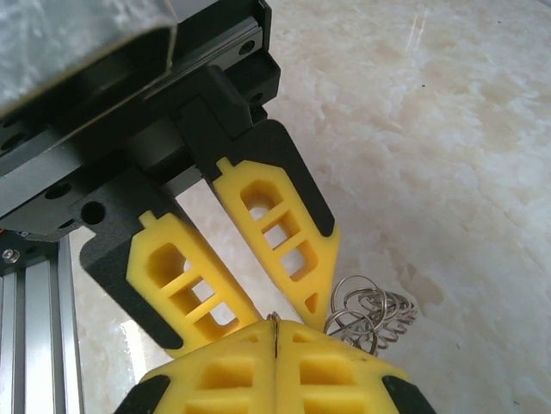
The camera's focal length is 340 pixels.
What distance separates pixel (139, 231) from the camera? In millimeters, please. Around 91 mm
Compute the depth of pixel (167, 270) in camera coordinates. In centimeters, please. Around 10.2 cm
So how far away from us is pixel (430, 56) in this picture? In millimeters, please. Around 451 mm
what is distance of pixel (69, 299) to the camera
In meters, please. Around 0.294 m
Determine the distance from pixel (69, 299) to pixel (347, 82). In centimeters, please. Around 38.9 cm
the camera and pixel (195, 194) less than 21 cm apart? No
